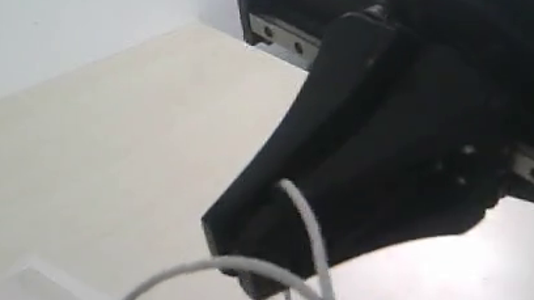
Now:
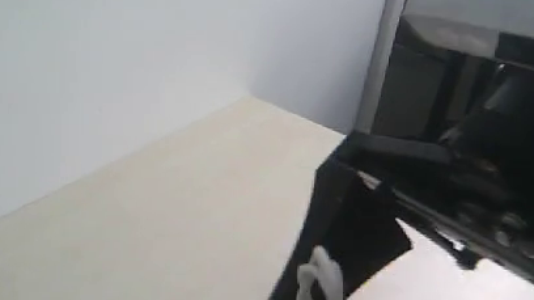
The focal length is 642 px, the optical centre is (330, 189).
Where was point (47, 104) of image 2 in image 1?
out of view
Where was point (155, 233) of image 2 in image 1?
[92, 153]
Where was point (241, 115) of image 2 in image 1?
[188, 41]
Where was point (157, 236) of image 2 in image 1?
[95, 156]
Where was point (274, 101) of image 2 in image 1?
[224, 31]
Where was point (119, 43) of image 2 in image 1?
out of view
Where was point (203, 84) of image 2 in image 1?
[147, 4]
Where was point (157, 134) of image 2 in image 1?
[97, 53]
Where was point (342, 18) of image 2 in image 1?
out of view
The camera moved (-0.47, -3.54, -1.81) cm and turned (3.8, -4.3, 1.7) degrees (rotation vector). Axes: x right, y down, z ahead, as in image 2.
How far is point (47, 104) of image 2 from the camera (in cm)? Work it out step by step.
Same point in image 1: out of view, so can't triangulate
Depth ≈ 70.8 cm
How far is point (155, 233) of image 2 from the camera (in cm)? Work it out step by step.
Same point in image 1: (92, 153)
Lens distortion: small
Corrected for the turn = (92, 153) rotated by (-3.8, 4.3, -1.7) degrees = (145, 202)
Shift in y = 202 − 233 = -31 px
Pixels from centre = 202 − 189 = 13 px
Depth = (focal length × move down − pixels from centre × move ahead) / shift = (642 × (-3.54) − 13 × (-1.81)) / (-31) = (-2272.68 − (-23.53)) / (-31) = -2249.15 / (-31) = 72.6 cm
